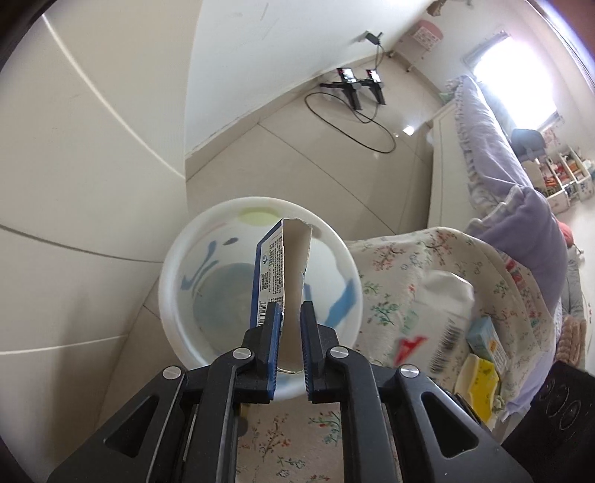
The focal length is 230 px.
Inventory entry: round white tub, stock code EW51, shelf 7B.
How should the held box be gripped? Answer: Gently, to avoid crushing it.
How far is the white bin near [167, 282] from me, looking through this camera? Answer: Somewhere near 17.2 cm.
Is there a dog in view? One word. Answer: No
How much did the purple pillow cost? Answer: I can't tell the pillow's price from the photo.
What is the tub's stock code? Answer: The tub's stock code is EW51.
